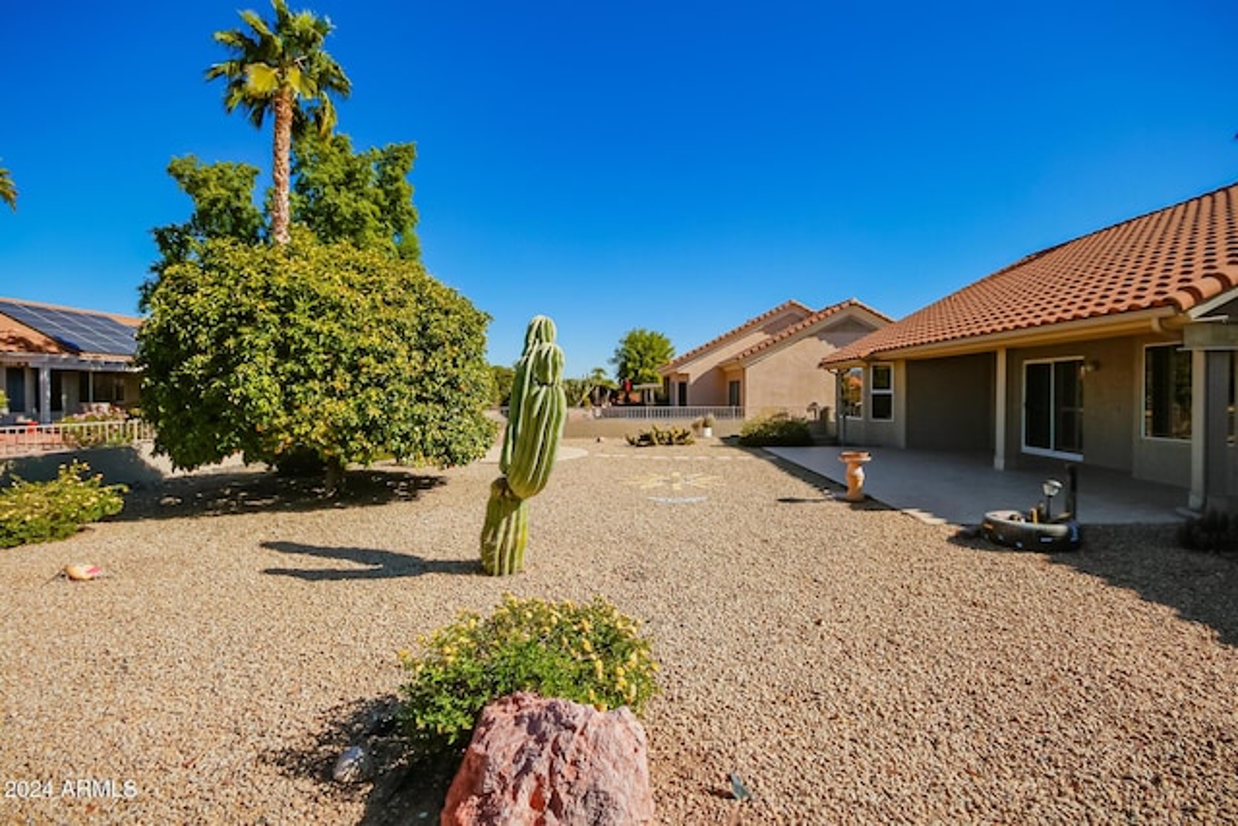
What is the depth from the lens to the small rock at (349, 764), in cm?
306.4
